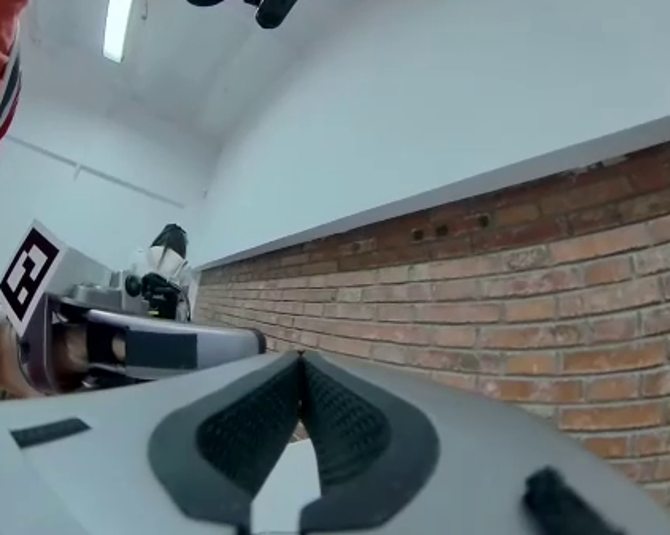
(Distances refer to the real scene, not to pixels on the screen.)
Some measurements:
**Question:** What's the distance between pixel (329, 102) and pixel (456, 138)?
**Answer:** 779 millimetres

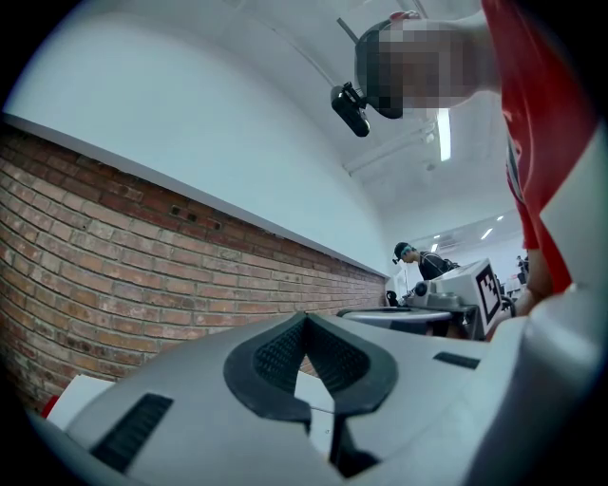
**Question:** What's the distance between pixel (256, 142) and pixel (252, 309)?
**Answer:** 955 millimetres

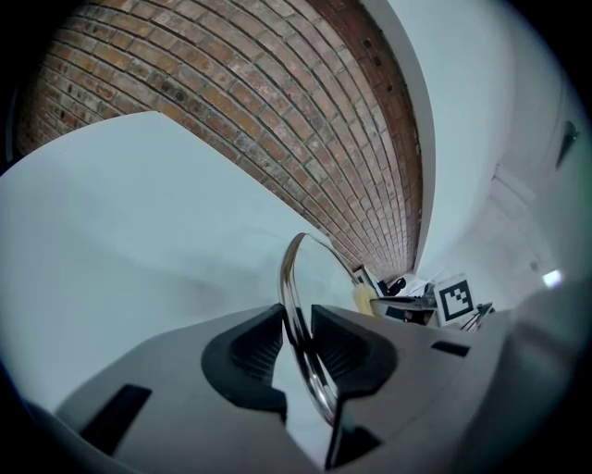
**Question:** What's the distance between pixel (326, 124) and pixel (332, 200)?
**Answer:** 356 millimetres

